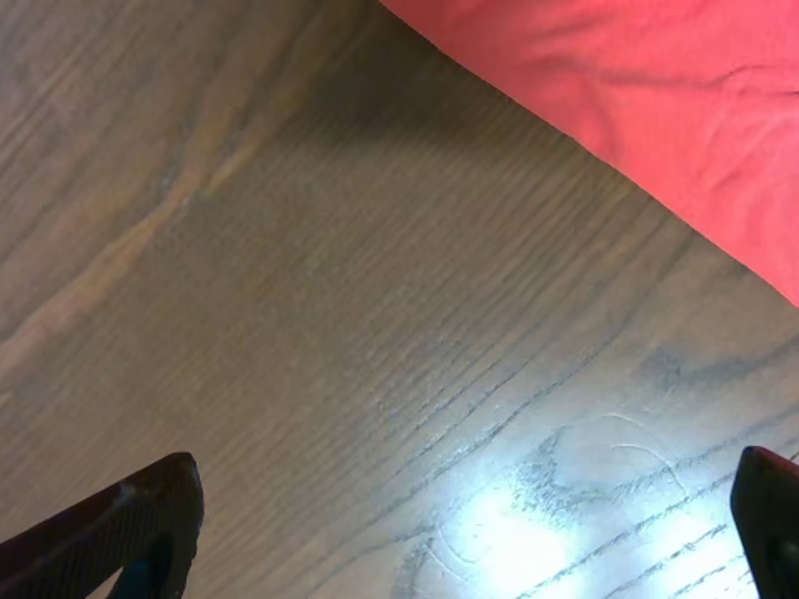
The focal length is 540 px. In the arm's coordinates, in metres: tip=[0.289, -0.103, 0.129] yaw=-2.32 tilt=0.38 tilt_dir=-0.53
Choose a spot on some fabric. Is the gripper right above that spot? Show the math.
Fabric: pixel (794, 115)
Spot straight below the gripper: (492, 359)
Gap right in the picture ~ 0.119 m
Gap up in the picture ~ 0.100 m
Picture right, in the arm's axes = (cos(yaw), sin(yaw)) = (cos(-2.32), sin(-2.32)) = (-0.681, -0.732)
Picture up, in the arm's axes = (-sin(yaw), cos(yaw)) = (0.732, -0.681)
Move = gap right * picture right + gap up * picture up = 0.119 * (-0.681, -0.732) + 0.100 * (0.732, -0.681) = (-0.008, -0.155) m
New position = tip + move = (0.289, -0.103) + (-0.008, -0.155) = (0.281, -0.258) m
Length of the move = sqrt((-0.008)**2 + (-0.155)**2) = 0.155 m
Lined up (within 0.02 m)? 0.155 >= 0.02, so no
